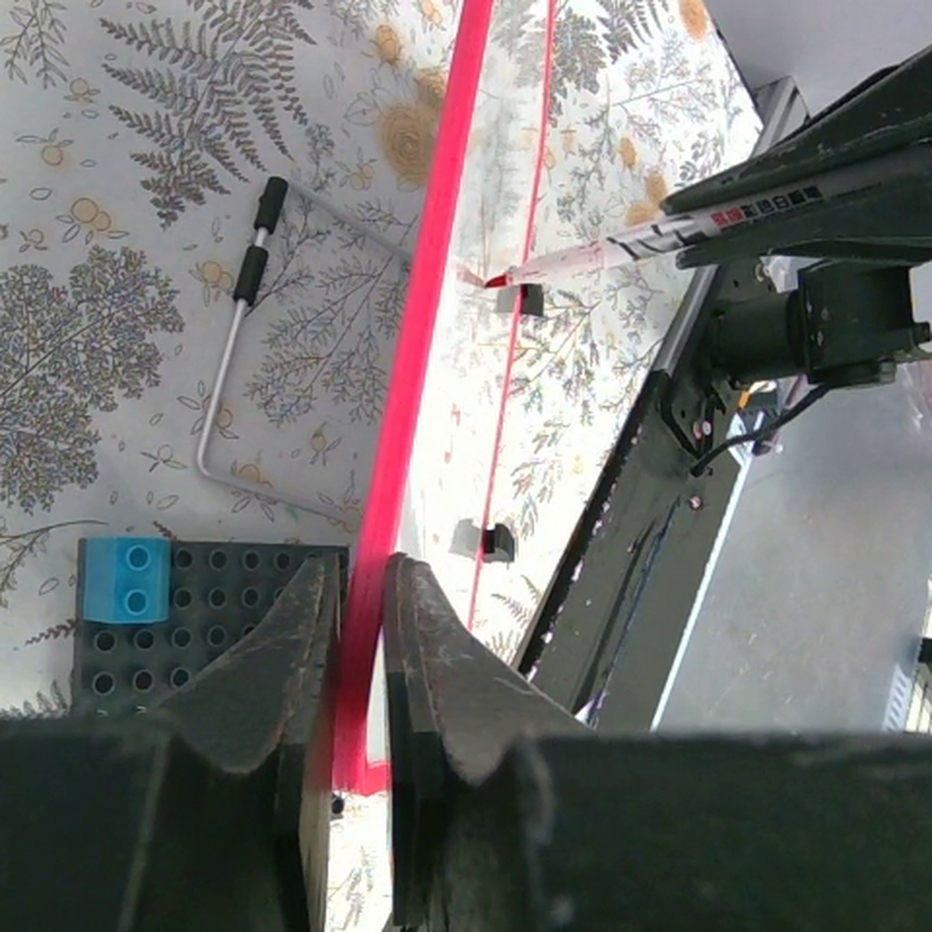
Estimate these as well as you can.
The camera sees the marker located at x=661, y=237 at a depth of 0.241 m.
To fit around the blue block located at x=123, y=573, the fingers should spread 0.035 m.
